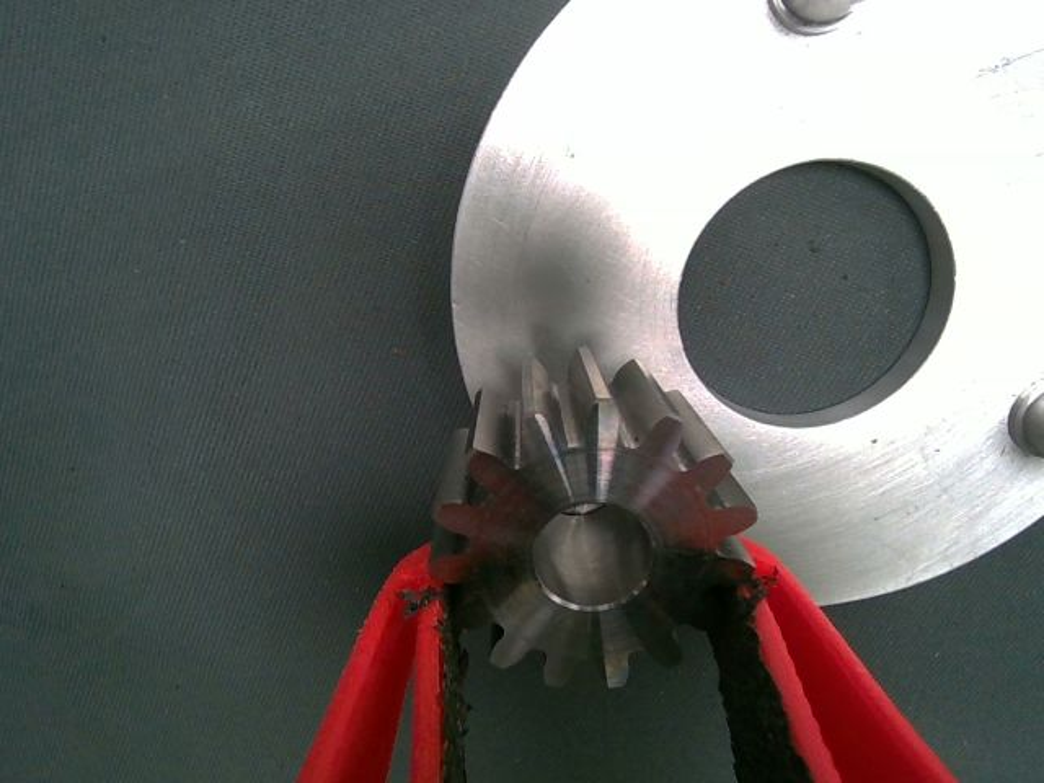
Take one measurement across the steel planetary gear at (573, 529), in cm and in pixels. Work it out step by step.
Real size ≈ 3.8 cm
Edge pixels: (465, 602), (713, 436)
Size in pixels = √((713 − 465)² + (602 − 436)²) = 298 px
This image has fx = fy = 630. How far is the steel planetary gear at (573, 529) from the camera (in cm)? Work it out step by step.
Depth = focal length × real size / size in pixels = 630 × 3.8 / 298 = 8.0 cm
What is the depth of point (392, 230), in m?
0.123
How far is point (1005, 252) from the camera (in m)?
0.112
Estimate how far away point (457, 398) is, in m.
0.133
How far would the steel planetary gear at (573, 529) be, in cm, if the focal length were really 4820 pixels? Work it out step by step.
Depth = focal length × real size / size in pixels = 4820 × 3.8 / 298 = 61.5 cm
